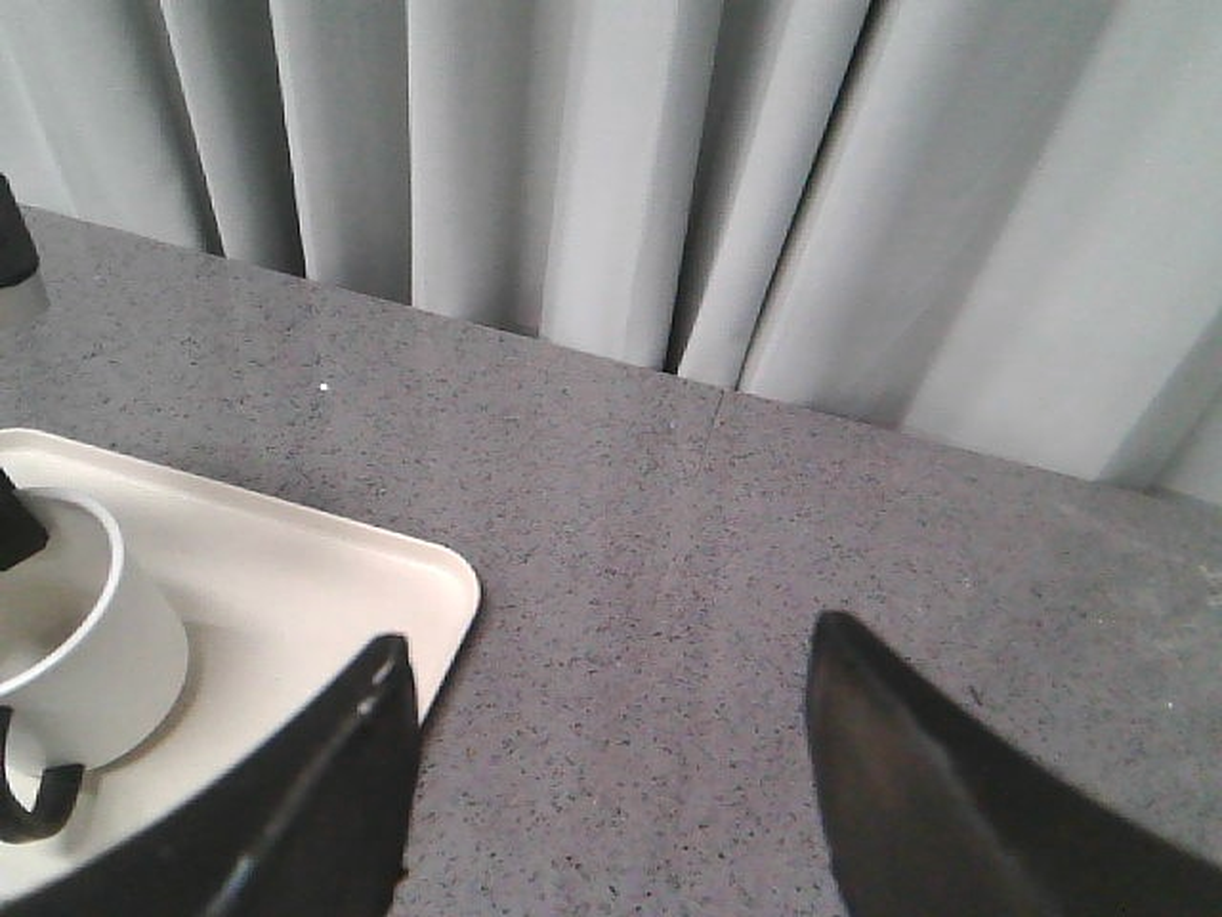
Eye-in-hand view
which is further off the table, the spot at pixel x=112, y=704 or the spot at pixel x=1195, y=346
The spot at pixel x=1195, y=346
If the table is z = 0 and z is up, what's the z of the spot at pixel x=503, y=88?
0.159 m
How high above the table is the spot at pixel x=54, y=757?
0.041 m
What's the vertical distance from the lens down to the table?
0.400 m
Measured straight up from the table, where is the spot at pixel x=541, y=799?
0.000 m
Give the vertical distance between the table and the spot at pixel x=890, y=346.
0.044 m
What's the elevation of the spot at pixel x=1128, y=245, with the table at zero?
0.151 m
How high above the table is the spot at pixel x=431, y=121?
0.142 m
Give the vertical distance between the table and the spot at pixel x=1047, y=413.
0.031 m
